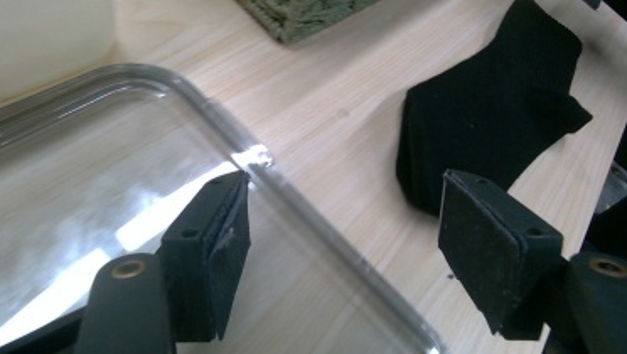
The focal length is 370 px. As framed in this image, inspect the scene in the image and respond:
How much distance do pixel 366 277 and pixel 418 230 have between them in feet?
0.132

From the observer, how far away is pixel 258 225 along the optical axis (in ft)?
0.498

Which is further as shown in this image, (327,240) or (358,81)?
(358,81)

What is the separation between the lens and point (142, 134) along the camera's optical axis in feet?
0.494

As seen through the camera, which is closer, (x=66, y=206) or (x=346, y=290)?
(x=66, y=206)

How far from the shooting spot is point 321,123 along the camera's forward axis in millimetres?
187

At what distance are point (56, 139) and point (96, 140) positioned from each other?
0.045 ft

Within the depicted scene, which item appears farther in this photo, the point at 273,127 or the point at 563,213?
the point at 563,213

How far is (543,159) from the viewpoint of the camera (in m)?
0.241

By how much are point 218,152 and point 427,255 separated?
0.109 meters

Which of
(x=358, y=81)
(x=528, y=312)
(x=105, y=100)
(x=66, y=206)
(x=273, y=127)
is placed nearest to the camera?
(x=528, y=312)

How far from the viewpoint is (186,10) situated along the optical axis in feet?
0.615

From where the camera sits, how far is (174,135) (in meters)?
0.155

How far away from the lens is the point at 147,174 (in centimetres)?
14.4

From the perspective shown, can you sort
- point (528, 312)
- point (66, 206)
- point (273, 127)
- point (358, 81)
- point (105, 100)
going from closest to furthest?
point (528, 312), point (66, 206), point (105, 100), point (273, 127), point (358, 81)

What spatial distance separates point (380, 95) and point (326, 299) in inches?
4.74

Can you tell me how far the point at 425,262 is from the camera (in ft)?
0.572

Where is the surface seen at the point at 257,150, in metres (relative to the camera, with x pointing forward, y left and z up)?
(0.167, 0.026, 0.012)

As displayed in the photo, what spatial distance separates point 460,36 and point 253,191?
0.675ft

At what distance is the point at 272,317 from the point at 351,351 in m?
0.034

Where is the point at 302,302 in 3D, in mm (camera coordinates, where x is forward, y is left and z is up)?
(145, 4, -50)

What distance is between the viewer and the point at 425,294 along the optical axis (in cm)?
16.7

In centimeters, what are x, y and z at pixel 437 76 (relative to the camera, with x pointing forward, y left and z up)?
(23.1, -7.8, 6.3)
